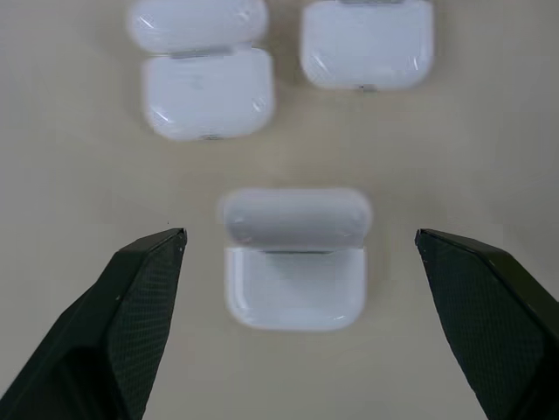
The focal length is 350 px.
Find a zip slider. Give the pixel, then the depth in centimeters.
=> No zip slider visible
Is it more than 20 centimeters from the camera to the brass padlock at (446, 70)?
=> No brass padlock in this image
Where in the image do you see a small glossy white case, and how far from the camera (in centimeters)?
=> (296, 261), 12 centimeters
